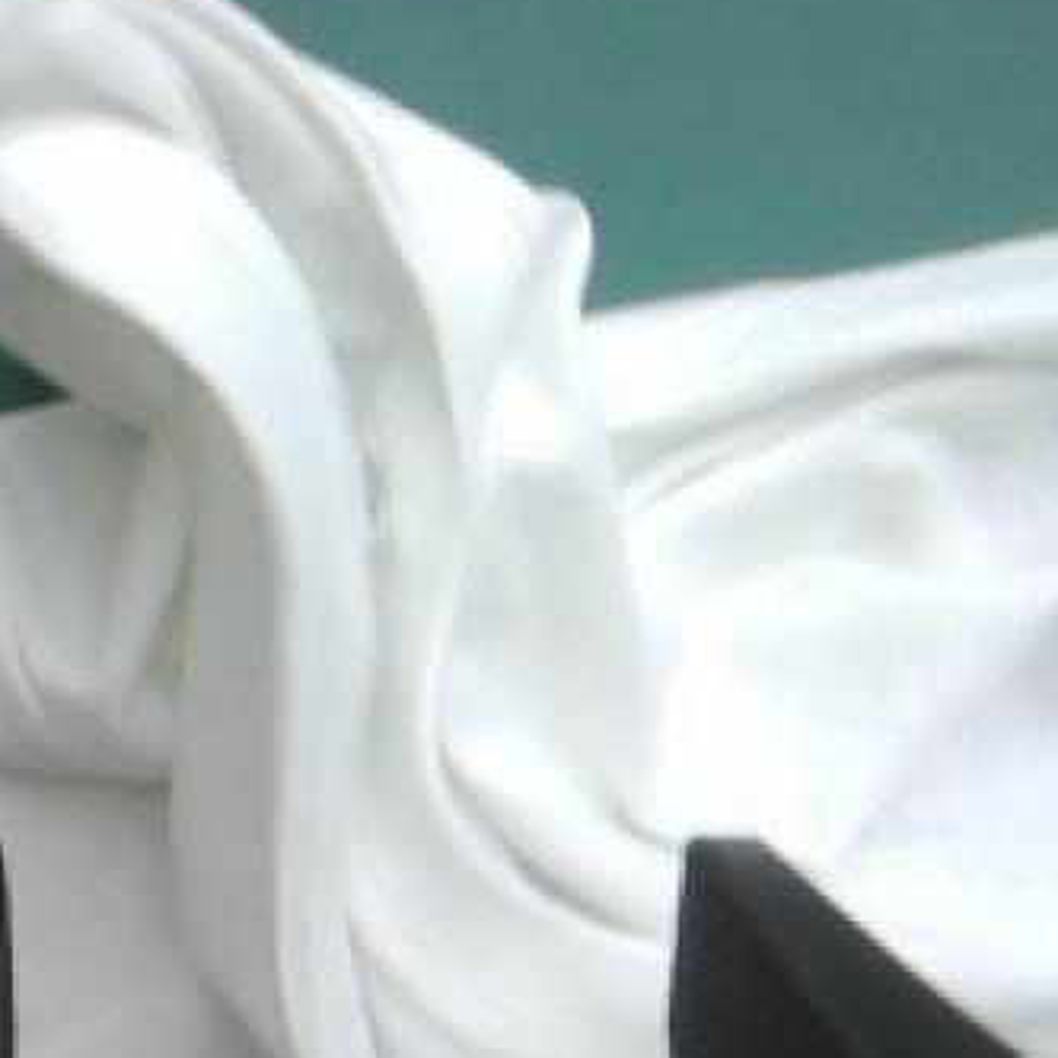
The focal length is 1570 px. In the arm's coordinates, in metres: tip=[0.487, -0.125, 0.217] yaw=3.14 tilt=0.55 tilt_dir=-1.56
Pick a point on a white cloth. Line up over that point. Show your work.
White cloth: at (403, 807)
Spot straight below the gripper: (357, 892)
Error right in the image ~ 0.008 m
Error up in the image ~ 0.012 m
Image right, in the arm's axes = (cos(yaw), sin(yaw)) = (cos(3.14), sin(3.14)) = (-1.000, 0.002)
Image up, in the arm's axes = (-sin(yaw), cos(yaw)) = (-0.002, -1.000)
Move = error right * image right + error up * image up = 0.008 * (-1.000, 0.002) + 0.012 * (-0.002, -1.000) = (-0.008, -0.012) m
Goal = tip + move = (0.487, -0.125) + (-0.008, -0.012) = (0.479, -0.137) m
Distance to move = sqrt((-0.008)**2 + (-0.012)**2) = 0.014 m
Lined up already (within 0.02 m)? 0.014 < 0.02, so yes
